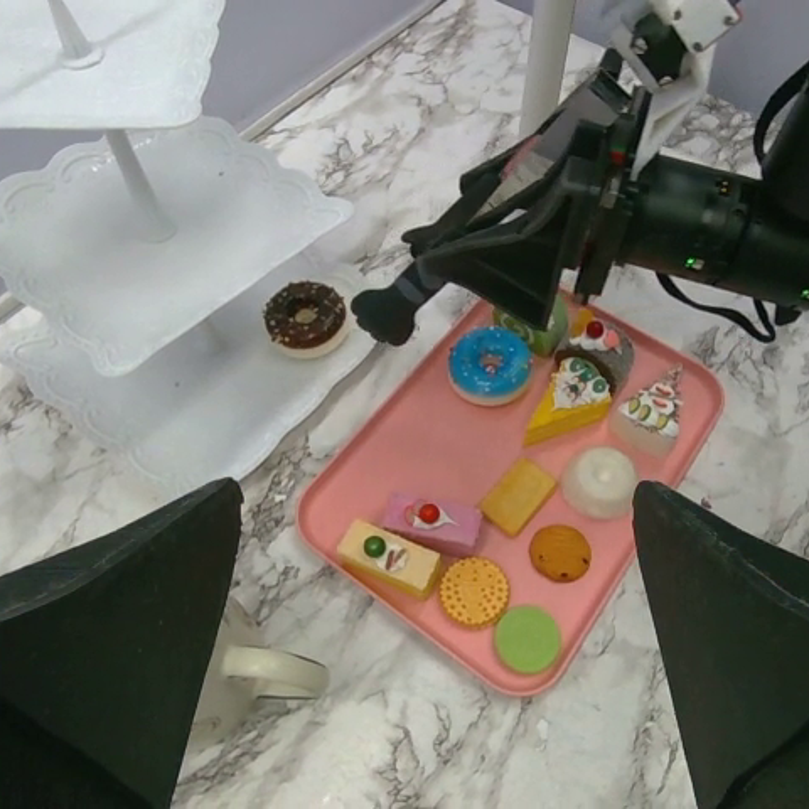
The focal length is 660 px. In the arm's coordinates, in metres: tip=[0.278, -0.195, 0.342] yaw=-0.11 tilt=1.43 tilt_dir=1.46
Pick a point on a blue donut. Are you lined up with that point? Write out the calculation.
Blue donut: pixel (487, 358)
Where the gripper would land, going straight down: (452, 709)
Gap right in the picture ≈ 0.026 m
Gap up in the picture ≈ 0.251 m
Picture right, in the arm's axes = (cos(yaw), sin(yaw)) = (cos(-0.11), sin(-0.11)) = (0.994, -0.110)
Picture up, in the arm's axes = (-sin(yaw), cos(yaw)) = (0.110, 0.994)
Move = gap right × picture right + gap up × picture up = 0.026 × (0.994, -0.110) + 0.251 × (0.110, 0.994) = (0.053, 0.247) m
New position = tip + move = (0.278, -0.195) + (0.053, 0.247) = (0.331, 0.052) m
Length of the move = √(0.053² + 0.247²) = 0.253 m
Lined up (within 0.02 m)? 0.253 ≥ 0.02, so no
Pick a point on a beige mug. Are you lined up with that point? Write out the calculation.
Beige mug: pixel (248, 673)
Where the gripper would land, going straight down: (452, 709)
Gap right in the picture ≈ -0.106 m
Gap up in the picture ≈ 0.004 m
Picture right, in the arm's axes = (cos(yaw), sin(yaw)) = (cos(-0.11), sin(-0.11)) = (0.994, -0.110)
Picture up, in the arm's axes = (-sin(yaw), cos(yaw)) = (0.110, 0.994)
Move = gap right × picture right + gap up × picture up = -0.106 × (0.994, -0.110) + 0.004 × (0.110, 0.994) = (-0.105, 0.016) m
New position = tip + move = (0.278, -0.195) + (-0.105, 0.016) = (0.173, -0.179) m
Length of the move = √((-0.105)² + 0.016²) = 0.106 m
Lined up (within 0.02 m)? 0.106 ≥ 0.02, so no
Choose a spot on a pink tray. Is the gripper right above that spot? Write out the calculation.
Pink tray: pixel (432, 445)
Where the gripper would land, going straight down: (452, 709)
Gap right in the picture ≈ -0.018 m
Gap up in the picture ≈ 0.187 m
Picture right, in the arm's axes = (cos(yaw), sin(yaw)) = (cos(-0.11), sin(-0.11)) = (0.994, -0.110)
Picture up, in the arm's axes = (-sin(yaw), cos(yaw)) = (0.110, 0.994)
Move = gap right × picture right + gap up × picture up = -0.018 × (0.994, -0.110) + 0.187 × (0.110, 0.994) = (0.003, 0.188) m
New position = tip + move = (0.278, -0.195) + (0.003, 0.188) = (0.281, -0.007) m
Length of the move = √(0.003² + 0.188²) = 0.188 m
Lined up (within 0.02 m)? 0.188 ≥ 0.02, so no
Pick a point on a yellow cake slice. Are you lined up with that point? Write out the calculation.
Yellow cake slice: pixel (578, 396)
Where the gripper would land, going straight down: (452, 709)
Gap right in the picture ≈ 0.093 m
Gap up in the picture ≈ 0.211 m
Picture right, in the arm's axes = (cos(yaw), sin(yaw)) = (cos(-0.11), sin(-0.11)) = (0.994, -0.110)
Picture up, in the arm's axes = (-sin(yaw), cos(yaw)) = (0.110, 0.994)
Move = gap right × picture right + gap up × picture up = 0.093 × (0.994, -0.110) + 0.211 × (0.110, 0.994) = (0.116, 0.200) m
New position = tip + move = (0.278, -0.195) + (0.116, 0.200) = (0.394, 0.005) m
Length of the move = √(0.116² + 0.200²) = 0.231 m
Lined up (within 0.02 m)? 0.231 ≥ 0.02, so no
